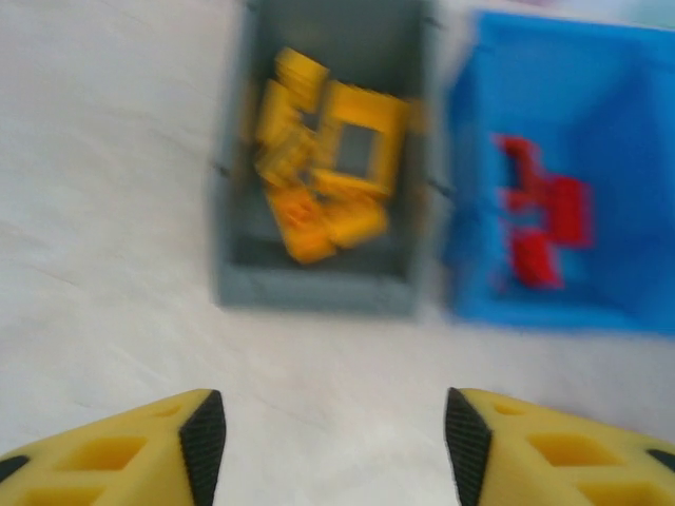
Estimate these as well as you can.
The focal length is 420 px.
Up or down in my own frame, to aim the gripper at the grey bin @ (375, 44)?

up

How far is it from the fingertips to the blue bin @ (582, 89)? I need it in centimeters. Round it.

about 41cm

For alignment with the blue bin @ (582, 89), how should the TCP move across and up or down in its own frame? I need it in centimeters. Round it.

right: 23cm, up: 4cm

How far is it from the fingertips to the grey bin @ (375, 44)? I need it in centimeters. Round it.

about 35cm

